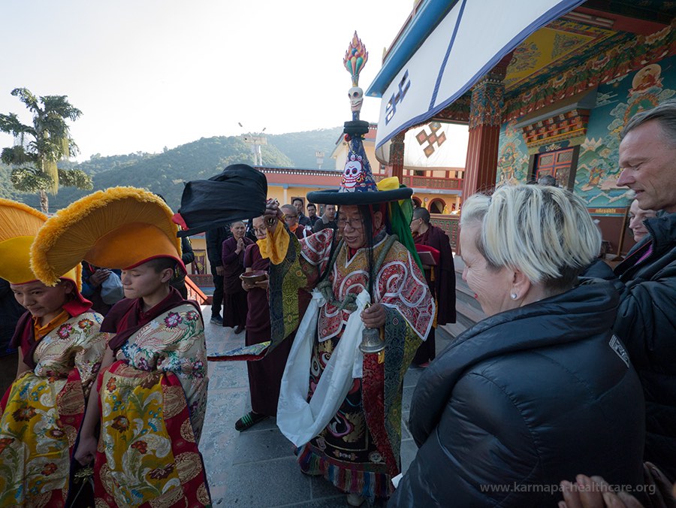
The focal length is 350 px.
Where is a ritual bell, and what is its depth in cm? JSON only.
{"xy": [371, 340], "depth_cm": 154.1}
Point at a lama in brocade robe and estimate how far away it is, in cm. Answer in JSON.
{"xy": [381, 385], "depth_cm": 169.2}
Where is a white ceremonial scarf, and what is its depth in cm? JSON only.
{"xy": [331, 378], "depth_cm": 173.1}
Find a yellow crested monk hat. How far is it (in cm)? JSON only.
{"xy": [107, 232], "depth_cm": 136.5}
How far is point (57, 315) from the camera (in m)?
1.55
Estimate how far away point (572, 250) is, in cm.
90.7
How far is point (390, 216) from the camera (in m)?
1.93
